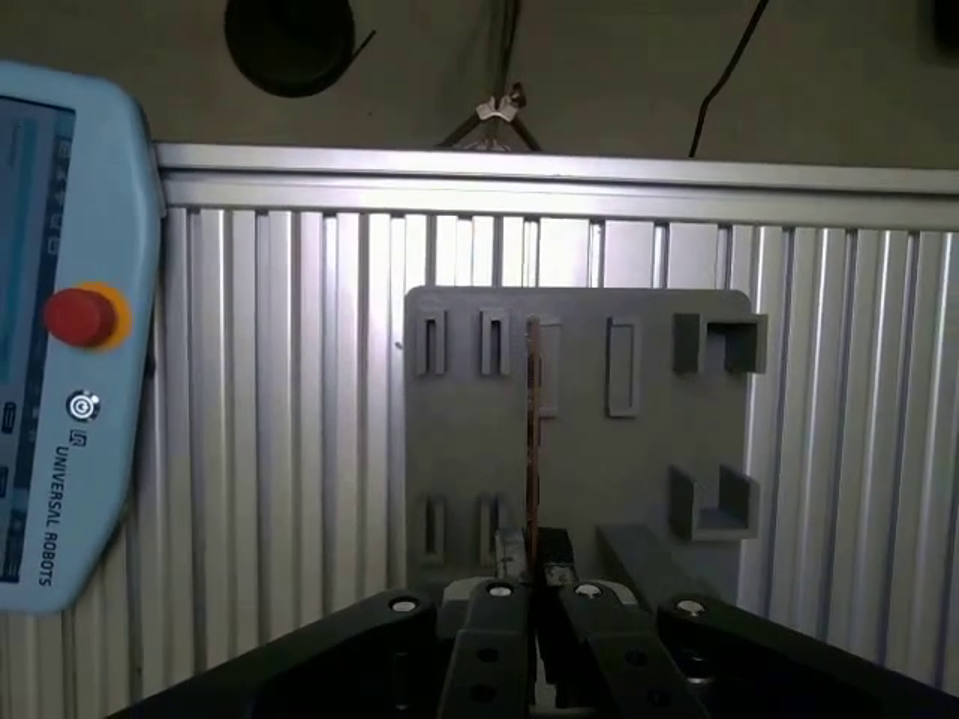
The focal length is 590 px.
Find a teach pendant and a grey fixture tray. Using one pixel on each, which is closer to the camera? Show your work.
Teach pendant: pixel (60, 345), depth ≈ 31.1 cm
Grey fixture tray: pixel (585, 451), depth ≈ 35.4 cm
Depths: 31.1 < 35.4
Answer: teach pendant
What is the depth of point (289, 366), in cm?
35.1
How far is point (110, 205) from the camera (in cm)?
30.7
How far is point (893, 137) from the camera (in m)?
1.20
